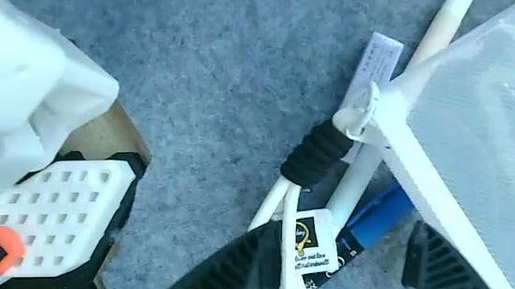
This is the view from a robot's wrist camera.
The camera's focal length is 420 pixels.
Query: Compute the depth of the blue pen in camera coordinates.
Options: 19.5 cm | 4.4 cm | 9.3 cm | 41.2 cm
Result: 19.5 cm
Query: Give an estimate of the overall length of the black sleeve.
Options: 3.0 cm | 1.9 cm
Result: 3.0 cm
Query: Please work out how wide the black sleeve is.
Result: 1.7 cm.
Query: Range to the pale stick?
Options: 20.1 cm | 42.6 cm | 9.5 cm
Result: 20.1 cm
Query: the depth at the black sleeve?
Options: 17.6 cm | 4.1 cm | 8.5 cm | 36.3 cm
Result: 17.6 cm
